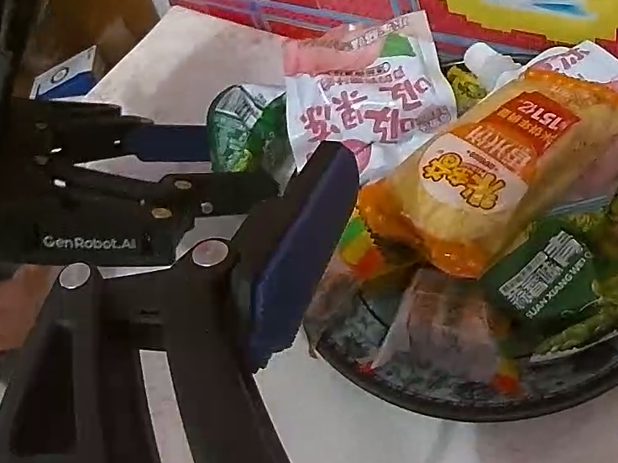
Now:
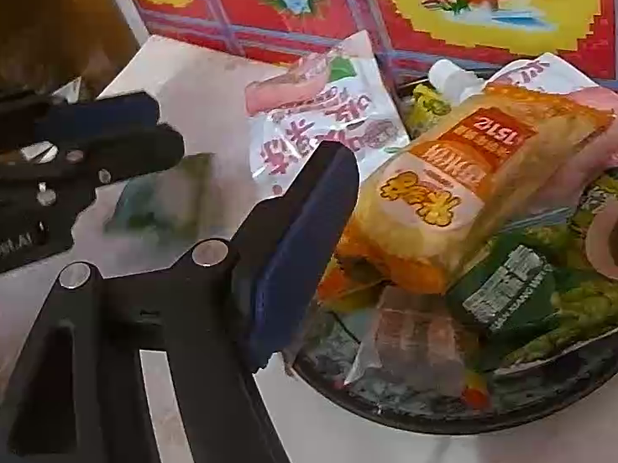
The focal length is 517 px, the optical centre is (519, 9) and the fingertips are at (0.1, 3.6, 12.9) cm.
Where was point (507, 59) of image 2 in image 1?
[544, 45]
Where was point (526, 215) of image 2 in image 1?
[565, 202]
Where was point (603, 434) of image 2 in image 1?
out of view
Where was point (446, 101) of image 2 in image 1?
[481, 85]
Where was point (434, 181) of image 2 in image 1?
[478, 163]
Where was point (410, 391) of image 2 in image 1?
[437, 376]
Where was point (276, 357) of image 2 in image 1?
[297, 337]
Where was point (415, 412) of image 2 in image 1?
[441, 397]
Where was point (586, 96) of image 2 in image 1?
out of view
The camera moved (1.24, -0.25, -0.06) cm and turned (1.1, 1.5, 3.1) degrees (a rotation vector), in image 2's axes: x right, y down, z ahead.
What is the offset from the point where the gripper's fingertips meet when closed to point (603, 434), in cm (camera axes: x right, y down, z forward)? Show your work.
In image 1: out of view, so can't triangulate
Estimated depth ~ 12.4 cm
Right of the camera ~ 2.7 cm
Down from the camera ~ 13.9 cm
From the fingertips = (right, down, depth) - fingertips = (2.7, 13.9, 12.4) - (0.1, 3.6, 12.9) = (2.6, 10.3, -0.5) cm
Between the fingers? no
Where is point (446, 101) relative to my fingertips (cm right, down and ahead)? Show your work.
In image 1: (481, 85)
Lens distortion: small
Without the rotation = (481, 85) rotated by (-1.1, -1.5, -3.1) degrees = (472, 98)
Parallax in x = 472 - 446 = 26 px
Pixels from centre = 472 - 519 = -47 px
Depth = (focal length * move right - pixels from centre * move ahead) / parallax = (517 * 1.24 - (-47) * (-0.06)) / 26 = (641.08 - 2.82) / 26 = 638.26 / 26 = 24.5 cm
Right of the camera ~ -3.6 cm
Down from the camera ~ 4.5 cm
From the fingertips = (right, down, depth) - fingertips = (-3.6, 4.5, 24.5) - (0.1, 3.6, 12.9) = (-3.7, 0.9, 11.6) cm
Between the fingers? no
